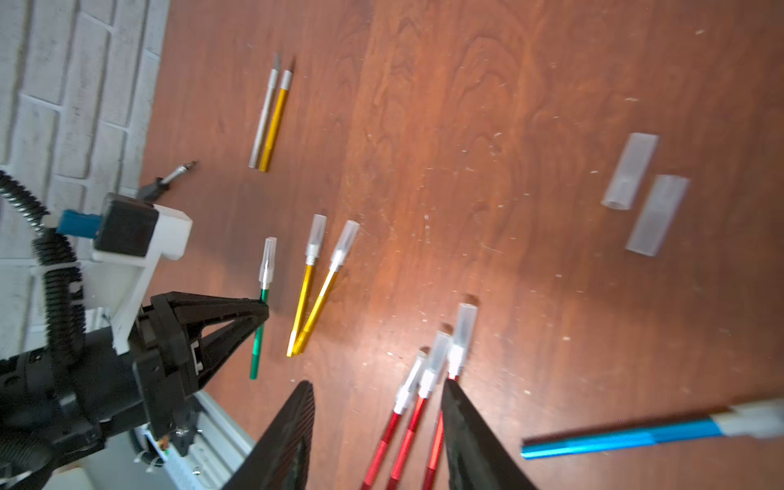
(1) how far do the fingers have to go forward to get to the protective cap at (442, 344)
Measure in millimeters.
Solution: 87 millimeters.
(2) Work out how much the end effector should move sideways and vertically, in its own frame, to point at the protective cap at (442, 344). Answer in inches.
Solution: Move 1.8 inches to the right and 2.6 inches down.
